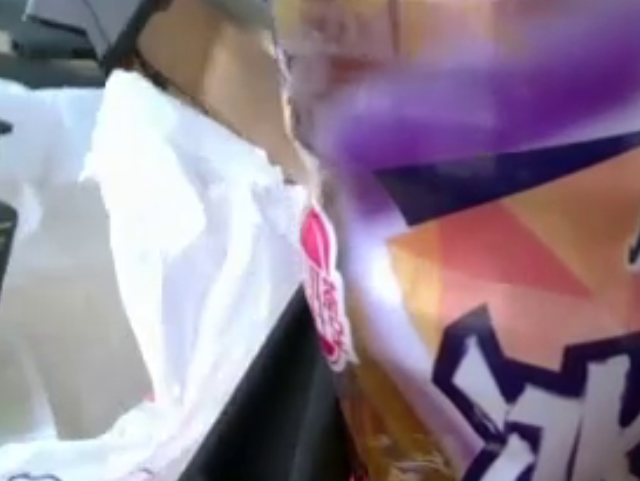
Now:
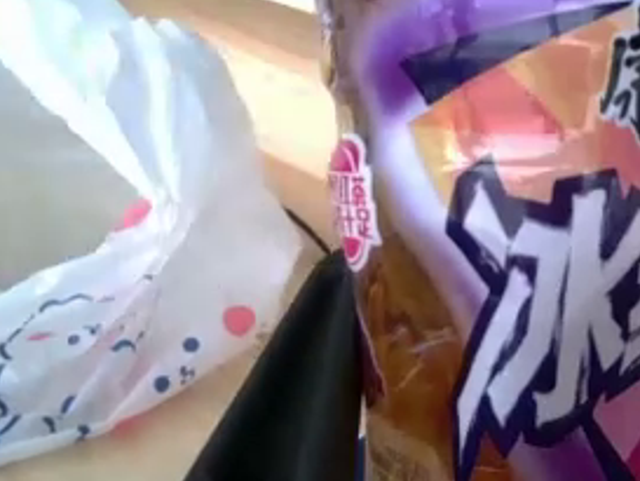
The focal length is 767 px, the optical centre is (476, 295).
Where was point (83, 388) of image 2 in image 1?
out of view
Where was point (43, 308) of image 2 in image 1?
[12, 479]
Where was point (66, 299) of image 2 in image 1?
[39, 476]
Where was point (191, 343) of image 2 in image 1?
out of view
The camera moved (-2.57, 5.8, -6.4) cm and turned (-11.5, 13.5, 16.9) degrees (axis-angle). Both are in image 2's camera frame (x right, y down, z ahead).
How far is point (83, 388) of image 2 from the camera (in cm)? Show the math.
Same point in image 1: out of view, so can't triangulate
Depth by eye ≈ 30.7 cm
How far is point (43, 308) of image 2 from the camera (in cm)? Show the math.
Same point in image 1: (12, 479)
Lens distortion: small
Without the rotation = (12, 479) rotated by (11.5, -13.5, -16.9) degrees = (-179, 513)
Disparity in x = -179 − 43 = -222 px
Pixels from centre = -179 − 476 = -655 px
Depth = (focal length × move right − pixels from centre × move ahead) / disparity = (767 × (-2.57) − (-655) × (-6.4)) / (-222) = (-1971.19 − 4192) / (-222) = -6163.19 / (-222) = 27.8 cm
